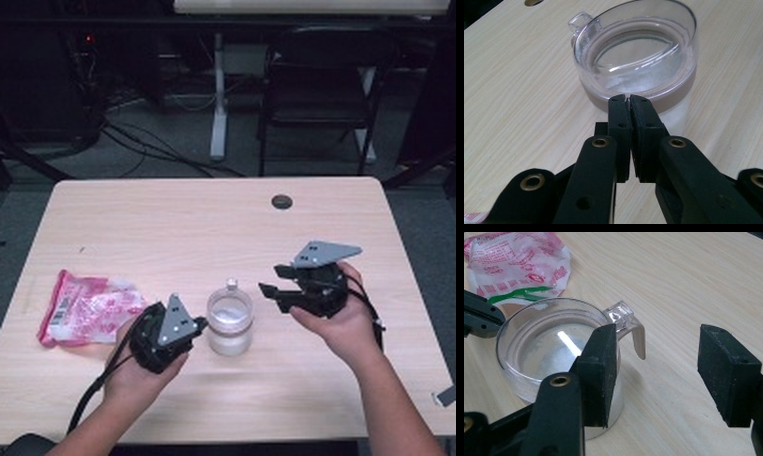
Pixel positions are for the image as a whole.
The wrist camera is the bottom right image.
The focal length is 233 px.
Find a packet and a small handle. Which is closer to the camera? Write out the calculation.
Packet: at (516, 259), depth ≈ 33.4 cm
Small handle: at (629, 320), depth ≈ 17.7 cm
Depths: 17.7 < 33.4
Answer: small handle
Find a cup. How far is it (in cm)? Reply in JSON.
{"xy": [545, 344], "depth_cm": 17.9}
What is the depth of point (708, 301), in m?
0.33
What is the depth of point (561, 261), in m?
0.37
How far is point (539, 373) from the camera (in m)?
0.17
